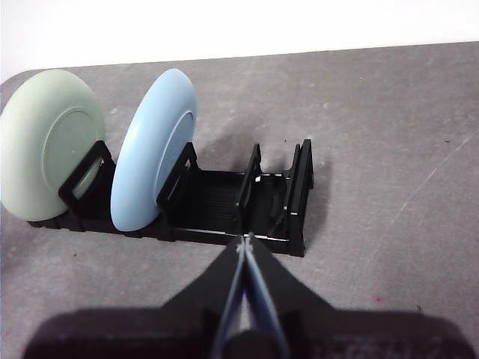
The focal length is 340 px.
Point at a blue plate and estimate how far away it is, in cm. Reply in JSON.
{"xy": [162, 127], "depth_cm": 33.2}
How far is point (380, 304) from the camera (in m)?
0.340
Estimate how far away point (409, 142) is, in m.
0.489
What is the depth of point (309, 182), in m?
0.452
